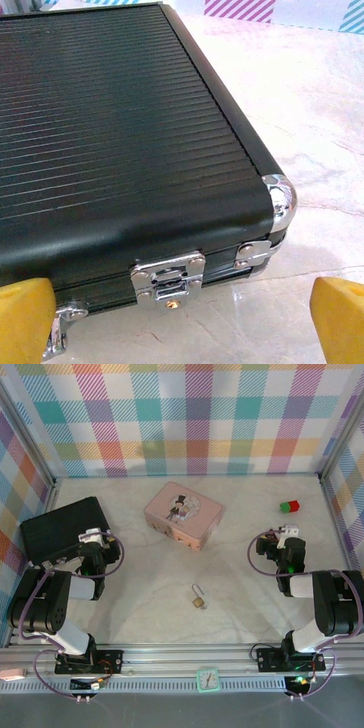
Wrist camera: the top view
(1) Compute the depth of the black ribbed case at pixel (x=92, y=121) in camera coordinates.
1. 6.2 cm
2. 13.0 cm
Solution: 2.
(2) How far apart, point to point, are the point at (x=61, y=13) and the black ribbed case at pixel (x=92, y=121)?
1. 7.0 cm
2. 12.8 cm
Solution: 2.
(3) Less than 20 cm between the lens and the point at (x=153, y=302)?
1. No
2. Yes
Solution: 2.
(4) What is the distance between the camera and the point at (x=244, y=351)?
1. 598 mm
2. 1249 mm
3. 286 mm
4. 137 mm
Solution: 4.
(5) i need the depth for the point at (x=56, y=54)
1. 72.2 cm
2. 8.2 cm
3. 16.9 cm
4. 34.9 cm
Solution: 3.
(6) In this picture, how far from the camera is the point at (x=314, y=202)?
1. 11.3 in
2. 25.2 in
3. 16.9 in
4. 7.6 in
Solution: 4.
